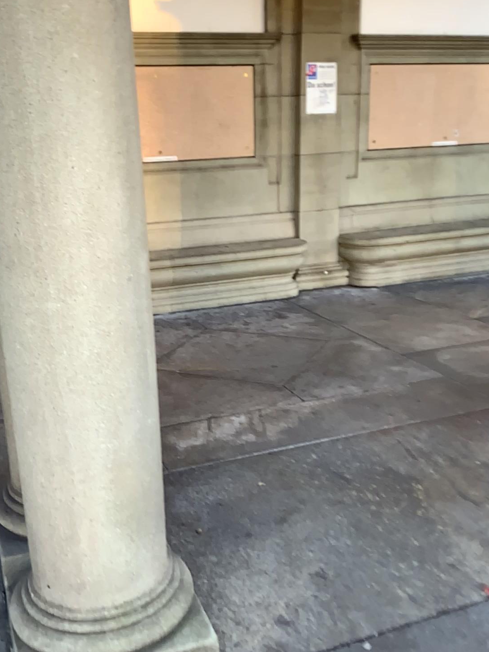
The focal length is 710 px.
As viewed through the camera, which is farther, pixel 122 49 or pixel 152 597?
pixel 152 597

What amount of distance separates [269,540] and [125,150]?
65.3 inches

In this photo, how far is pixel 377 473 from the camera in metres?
3.25

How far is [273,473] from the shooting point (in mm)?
3269

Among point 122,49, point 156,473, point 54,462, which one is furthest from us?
point 156,473

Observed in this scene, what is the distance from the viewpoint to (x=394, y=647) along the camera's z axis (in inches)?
86.2

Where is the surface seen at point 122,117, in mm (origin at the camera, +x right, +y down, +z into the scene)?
(-295, -503, 1720)

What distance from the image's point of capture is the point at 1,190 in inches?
67.6

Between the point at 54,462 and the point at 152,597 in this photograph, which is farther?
the point at 152,597

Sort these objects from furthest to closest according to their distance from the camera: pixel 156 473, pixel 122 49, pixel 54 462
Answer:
1. pixel 156 473
2. pixel 54 462
3. pixel 122 49

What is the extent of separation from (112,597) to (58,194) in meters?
1.14

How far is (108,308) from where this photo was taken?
1795 millimetres

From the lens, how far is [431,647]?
219 cm

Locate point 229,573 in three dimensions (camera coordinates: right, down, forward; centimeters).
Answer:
(-5, 90, 255)

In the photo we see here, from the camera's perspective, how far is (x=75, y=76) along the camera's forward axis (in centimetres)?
162

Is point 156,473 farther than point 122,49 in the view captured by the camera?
Yes

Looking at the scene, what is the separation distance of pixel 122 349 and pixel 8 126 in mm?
606

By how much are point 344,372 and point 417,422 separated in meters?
0.83

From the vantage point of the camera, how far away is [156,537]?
2.06 meters

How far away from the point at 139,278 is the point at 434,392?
271 cm

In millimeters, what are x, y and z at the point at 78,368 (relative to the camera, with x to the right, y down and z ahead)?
(-422, 109, 1791)

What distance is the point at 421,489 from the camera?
10.2 feet

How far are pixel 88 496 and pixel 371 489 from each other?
1.58 meters
